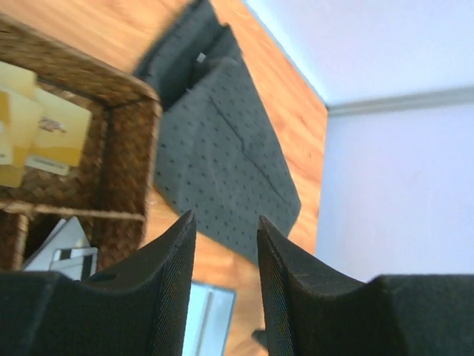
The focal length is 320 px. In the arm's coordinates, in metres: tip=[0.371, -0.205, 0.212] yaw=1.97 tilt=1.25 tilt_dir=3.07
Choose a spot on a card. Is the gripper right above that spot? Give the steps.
Card: pixel (63, 126)
Going straight down, the gripper lands at: (42, 218)
Gap right in the image ≈ 0.008 m
Gap up in the image ≈ 0.079 m
Image right, in the arm's axes = (cos(yaw), sin(yaw)) = (cos(1.97), sin(1.97)) = (-0.389, 0.921)
Image up, in the arm's axes = (-sin(yaw), cos(yaw)) = (-0.921, -0.389)
Move = gap right * image right + gap up * image up = 0.008 * (-0.389, 0.921) + 0.079 * (-0.921, -0.389) = (-0.076, -0.023) m
Target = tip + move = (0.371, -0.205) + (-0.076, -0.023) = (0.295, -0.228) m
Length of the move = sqrt((-0.076)^2 + (-0.023)^2) = 0.079 m
Lined up (within 0.02 m)? 0.079 >= 0.02, so no
